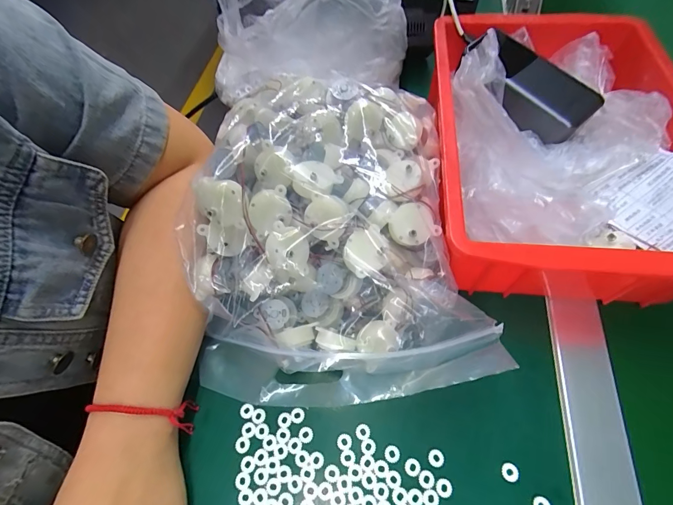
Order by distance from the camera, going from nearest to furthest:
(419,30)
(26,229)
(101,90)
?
(26,229)
(101,90)
(419,30)

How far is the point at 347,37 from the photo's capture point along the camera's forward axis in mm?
323

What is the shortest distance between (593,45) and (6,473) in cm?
58.2

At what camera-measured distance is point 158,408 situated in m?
0.227

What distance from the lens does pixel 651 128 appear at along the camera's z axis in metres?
0.272

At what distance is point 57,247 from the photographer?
0.223 meters

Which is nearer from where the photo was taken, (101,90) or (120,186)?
(101,90)

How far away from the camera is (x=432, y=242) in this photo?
26.6 cm

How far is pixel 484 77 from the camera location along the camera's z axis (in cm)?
24.7

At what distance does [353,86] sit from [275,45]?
110 millimetres

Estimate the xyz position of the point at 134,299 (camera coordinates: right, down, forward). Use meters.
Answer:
(-0.148, 0.035, 0.250)

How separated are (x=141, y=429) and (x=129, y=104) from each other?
0.226 m

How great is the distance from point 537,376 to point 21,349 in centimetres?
35.5

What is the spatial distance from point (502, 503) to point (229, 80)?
1.541 feet

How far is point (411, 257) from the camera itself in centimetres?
27.6

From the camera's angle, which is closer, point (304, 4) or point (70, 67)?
point (70, 67)

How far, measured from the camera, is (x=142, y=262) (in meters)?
0.263

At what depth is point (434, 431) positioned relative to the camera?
9.76 inches

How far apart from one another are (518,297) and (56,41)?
0.382 metres

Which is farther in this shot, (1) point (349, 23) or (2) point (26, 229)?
(1) point (349, 23)

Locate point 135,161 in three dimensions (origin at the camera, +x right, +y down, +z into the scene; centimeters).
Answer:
(-15.3, -7.0, 25.9)

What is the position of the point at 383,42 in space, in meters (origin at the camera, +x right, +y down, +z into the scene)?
(0.048, -0.212, 0.344)

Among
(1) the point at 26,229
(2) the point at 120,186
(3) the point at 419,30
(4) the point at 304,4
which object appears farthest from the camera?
(3) the point at 419,30
